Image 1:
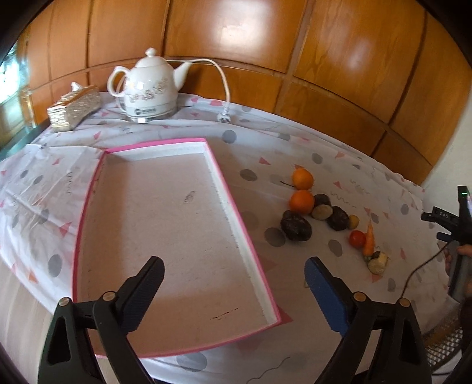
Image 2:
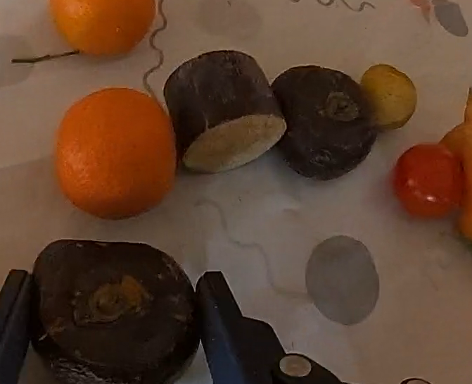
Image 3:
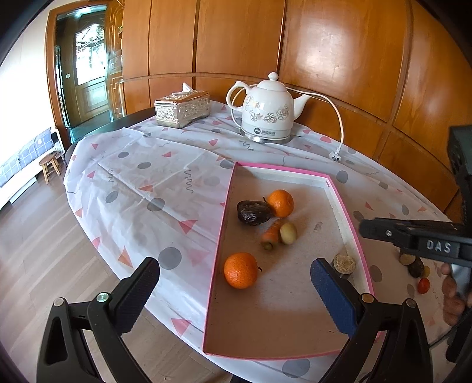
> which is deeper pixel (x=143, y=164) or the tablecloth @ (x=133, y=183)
Pixel (x=143, y=164)
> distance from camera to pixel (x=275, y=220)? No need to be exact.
Around 26 cm
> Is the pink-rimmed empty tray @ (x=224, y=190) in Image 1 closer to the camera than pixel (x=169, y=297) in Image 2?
Nope
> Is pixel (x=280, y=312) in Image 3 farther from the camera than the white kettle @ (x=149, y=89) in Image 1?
Nope
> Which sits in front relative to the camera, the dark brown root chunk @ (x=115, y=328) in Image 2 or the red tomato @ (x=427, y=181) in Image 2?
The dark brown root chunk
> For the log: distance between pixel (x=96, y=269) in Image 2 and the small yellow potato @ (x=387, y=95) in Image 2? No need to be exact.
Around 13 cm
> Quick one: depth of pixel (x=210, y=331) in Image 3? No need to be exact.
Around 15 cm
